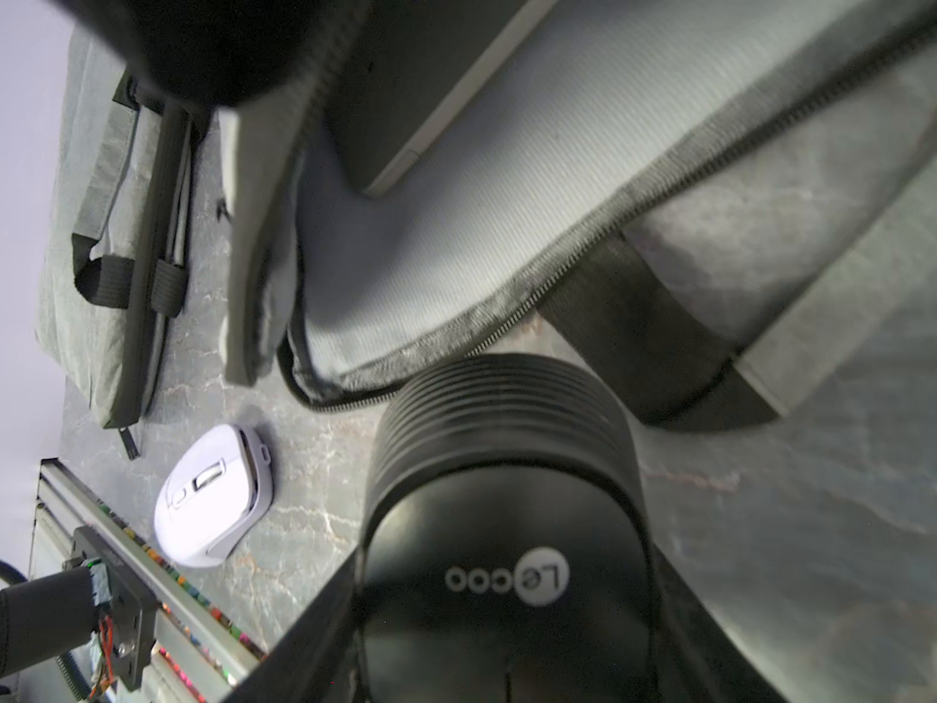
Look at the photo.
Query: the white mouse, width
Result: about 5.7 centimetres
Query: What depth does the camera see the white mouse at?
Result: about 21.9 centimetres
